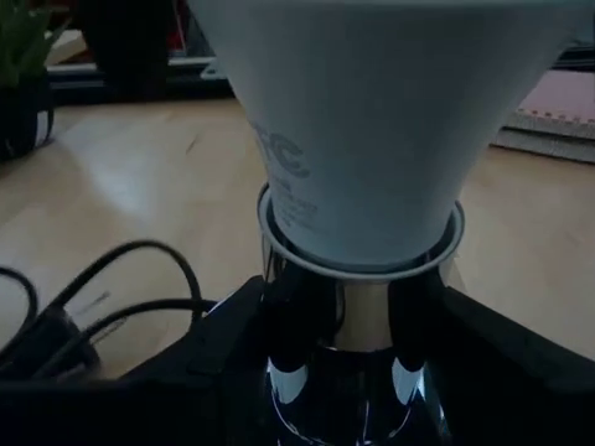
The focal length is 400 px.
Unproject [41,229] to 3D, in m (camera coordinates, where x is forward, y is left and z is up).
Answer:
(0.240, 0.152, -0.004)

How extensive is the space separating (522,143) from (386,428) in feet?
0.80

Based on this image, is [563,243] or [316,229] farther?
[563,243]

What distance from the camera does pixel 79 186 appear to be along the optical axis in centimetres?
28.0

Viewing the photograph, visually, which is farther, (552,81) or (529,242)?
(552,81)

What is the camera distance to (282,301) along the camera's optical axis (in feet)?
0.28

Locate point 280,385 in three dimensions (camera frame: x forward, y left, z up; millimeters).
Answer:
(100, 4, -41)

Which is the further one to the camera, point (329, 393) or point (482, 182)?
point (482, 182)

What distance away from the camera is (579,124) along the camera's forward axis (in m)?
0.25

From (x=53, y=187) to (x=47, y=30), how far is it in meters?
0.13

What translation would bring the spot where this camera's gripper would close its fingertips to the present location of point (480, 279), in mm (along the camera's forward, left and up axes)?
(72, -71, -6)

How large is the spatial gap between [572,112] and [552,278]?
15.3cm

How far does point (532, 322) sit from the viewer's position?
16.0 cm

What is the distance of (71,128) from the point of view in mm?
372

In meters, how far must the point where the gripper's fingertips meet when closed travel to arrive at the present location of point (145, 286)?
0.12

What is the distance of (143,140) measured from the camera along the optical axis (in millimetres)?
338

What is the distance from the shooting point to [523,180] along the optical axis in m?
0.25

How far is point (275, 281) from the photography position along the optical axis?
85 millimetres

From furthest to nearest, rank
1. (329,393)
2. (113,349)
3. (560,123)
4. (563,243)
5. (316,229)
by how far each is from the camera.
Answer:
(560,123) → (563,243) → (113,349) → (329,393) → (316,229)

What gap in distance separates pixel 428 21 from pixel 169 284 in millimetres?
178

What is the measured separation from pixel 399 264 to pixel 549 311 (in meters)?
0.13

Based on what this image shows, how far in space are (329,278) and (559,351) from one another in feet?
0.13

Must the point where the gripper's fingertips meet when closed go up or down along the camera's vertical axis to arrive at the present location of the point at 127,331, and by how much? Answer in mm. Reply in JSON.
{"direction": "down", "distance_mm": 27}

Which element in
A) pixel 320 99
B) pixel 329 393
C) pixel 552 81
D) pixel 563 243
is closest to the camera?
pixel 320 99

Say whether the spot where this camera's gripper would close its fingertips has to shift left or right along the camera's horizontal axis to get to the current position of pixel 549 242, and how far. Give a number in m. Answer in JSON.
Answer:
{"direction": "right", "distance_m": 0.115}

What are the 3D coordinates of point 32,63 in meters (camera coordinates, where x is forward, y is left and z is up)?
(0.302, 0.197, 0.119)

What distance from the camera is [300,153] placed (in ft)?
0.19
